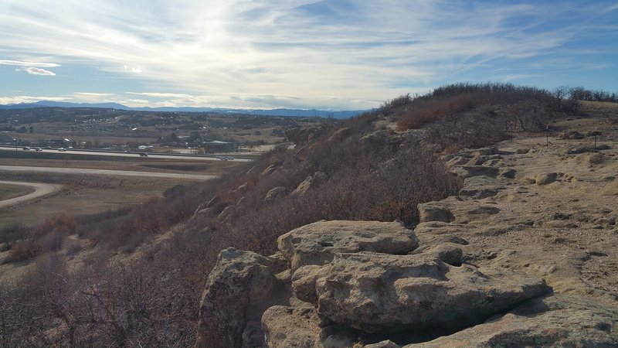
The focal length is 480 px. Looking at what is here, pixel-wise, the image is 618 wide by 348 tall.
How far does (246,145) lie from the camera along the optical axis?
2980 inches

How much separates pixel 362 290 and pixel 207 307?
1.92 meters

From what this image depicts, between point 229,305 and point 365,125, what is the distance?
16.9 meters

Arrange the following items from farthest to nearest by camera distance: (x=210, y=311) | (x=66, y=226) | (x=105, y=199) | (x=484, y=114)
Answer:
(x=105, y=199)
(x=66, y=226)
(x=484, y=114)
(x=210, y=311)

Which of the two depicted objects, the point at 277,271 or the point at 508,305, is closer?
the point at 508,305

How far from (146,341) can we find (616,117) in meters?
15.2

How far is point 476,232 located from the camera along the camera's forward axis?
591 cm

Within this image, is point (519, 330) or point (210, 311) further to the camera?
point (210, 311)

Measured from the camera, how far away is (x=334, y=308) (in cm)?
364

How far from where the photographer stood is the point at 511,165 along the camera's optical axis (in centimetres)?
986

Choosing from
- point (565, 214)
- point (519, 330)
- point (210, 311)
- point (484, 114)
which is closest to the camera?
point (519, 330)

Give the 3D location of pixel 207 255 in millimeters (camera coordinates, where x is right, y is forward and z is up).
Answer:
(-1601, 7582, -1284)

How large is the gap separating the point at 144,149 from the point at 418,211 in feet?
234

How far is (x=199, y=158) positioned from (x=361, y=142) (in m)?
43.3

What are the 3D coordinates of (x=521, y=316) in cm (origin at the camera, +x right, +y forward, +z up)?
(141, 320, -95)

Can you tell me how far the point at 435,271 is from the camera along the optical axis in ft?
12.5

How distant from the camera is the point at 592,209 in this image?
246 inches

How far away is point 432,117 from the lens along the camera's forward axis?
1739 cm

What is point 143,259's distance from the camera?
12.1 m

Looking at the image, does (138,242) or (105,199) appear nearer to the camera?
(138,242)

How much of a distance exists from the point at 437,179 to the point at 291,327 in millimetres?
5151

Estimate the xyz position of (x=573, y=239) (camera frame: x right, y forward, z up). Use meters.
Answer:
(2.95, 5.36, -0.73)

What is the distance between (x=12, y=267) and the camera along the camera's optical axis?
60.0 ft
